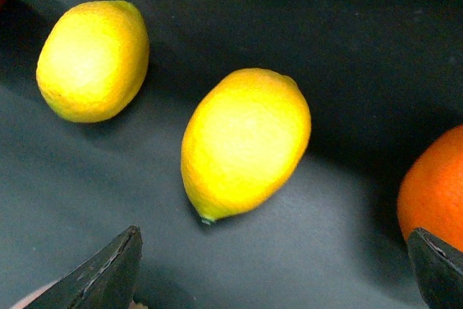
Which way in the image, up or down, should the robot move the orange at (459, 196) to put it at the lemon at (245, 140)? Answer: up
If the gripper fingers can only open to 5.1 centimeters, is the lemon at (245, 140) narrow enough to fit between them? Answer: no
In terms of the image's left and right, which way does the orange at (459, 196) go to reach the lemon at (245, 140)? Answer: left
